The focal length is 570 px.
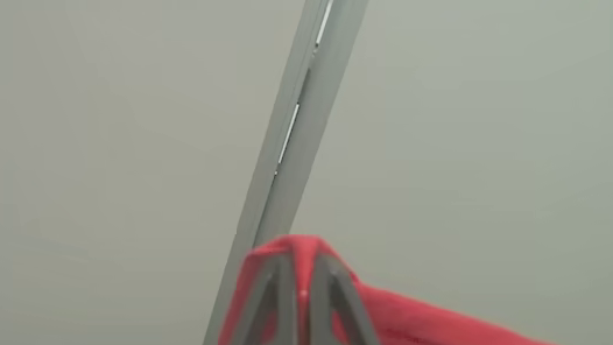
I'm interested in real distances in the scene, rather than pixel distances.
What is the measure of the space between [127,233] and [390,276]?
1.260ft

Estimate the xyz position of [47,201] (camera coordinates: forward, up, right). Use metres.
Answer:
(0.565, -0.028, -0.256)

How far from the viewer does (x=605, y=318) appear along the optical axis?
3.610ft

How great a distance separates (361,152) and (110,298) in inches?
13.79

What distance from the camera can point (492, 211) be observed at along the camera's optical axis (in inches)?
34.09

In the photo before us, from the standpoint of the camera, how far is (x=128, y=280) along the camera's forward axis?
2.069 feet

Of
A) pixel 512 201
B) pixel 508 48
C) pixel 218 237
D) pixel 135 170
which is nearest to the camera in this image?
pixel 135 170

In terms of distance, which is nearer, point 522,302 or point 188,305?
point 188,305

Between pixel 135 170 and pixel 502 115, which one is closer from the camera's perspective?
pixel 135 170

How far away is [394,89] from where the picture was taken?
2.387 ft

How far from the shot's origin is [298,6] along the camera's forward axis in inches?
25.58

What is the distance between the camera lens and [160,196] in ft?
2.053

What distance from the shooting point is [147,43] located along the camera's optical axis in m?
0.577

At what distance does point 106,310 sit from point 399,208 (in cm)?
40.0

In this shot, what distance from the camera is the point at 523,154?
0.861 metres

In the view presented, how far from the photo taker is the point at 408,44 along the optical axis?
0.716m

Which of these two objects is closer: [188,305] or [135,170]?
[135,170]

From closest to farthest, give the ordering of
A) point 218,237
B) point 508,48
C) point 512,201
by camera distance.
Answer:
point 218,237, point 508,48, point 512,201

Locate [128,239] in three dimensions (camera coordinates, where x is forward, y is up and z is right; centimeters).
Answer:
(62.0, -7.3, -19.3)

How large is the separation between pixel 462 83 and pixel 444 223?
200mm

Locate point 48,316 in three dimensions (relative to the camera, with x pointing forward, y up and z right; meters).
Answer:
(0.593, -0.153, -0.274)

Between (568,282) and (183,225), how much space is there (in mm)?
722

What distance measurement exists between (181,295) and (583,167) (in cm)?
67.3
